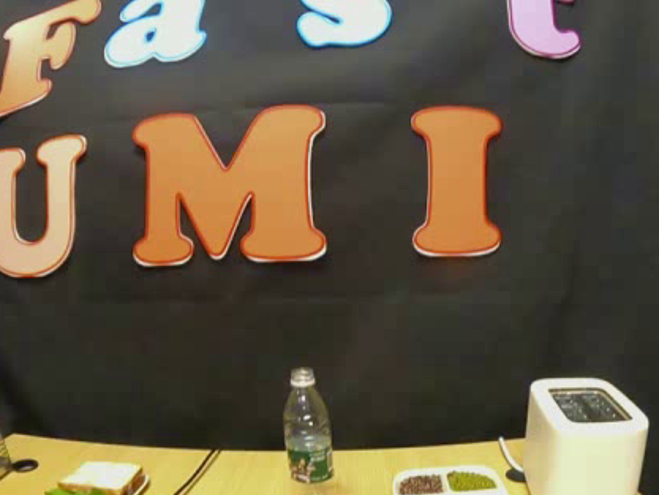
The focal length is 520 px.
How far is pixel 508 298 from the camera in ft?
2.896

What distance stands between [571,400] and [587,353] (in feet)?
1.238

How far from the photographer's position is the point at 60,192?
0.914 metres

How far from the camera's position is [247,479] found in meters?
0.702

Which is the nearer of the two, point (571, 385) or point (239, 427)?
point (571, 385)

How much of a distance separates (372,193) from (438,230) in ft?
0.457

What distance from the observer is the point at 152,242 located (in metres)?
0.900

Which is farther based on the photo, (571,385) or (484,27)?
(484,27)

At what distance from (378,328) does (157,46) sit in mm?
774

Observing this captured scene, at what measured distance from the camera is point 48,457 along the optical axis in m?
0.751

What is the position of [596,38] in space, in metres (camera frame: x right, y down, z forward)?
(0.530, -0.521, 0.875)

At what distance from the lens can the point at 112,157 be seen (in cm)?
90.9

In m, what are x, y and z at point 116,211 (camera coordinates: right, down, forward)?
(-0.409, -0.087, 0.907)

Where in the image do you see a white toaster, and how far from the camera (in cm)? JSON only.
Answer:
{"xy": [587, 448], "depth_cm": 45.2}

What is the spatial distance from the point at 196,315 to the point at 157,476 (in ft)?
1.096

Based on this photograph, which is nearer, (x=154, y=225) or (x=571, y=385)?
(x=571, y=385)

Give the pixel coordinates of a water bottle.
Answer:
(305, 462)

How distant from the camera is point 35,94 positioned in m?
0.933

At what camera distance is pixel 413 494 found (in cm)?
60.0

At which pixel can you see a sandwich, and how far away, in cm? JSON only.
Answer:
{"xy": [97, 487], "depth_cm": 58.0}
